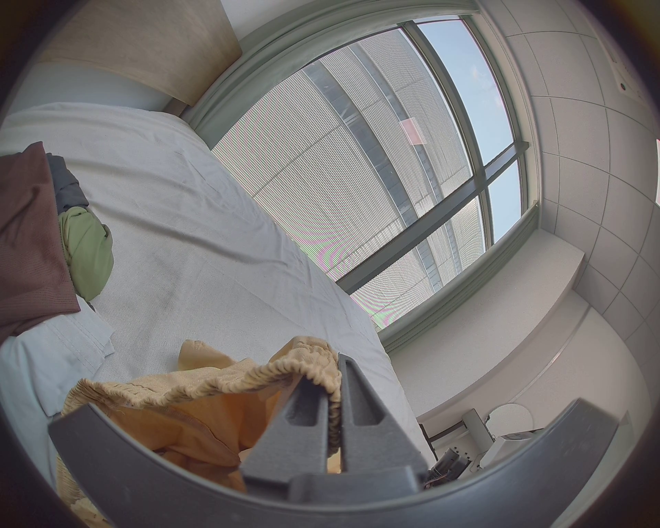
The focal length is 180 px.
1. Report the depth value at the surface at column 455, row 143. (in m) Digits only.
1.130
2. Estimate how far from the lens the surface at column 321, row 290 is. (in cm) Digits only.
91.5
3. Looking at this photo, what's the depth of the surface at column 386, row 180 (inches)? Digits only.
46.7
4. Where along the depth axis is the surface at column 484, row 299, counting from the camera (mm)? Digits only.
1620
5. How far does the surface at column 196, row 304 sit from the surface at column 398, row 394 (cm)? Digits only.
106.6
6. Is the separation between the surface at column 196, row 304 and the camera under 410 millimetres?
Yes
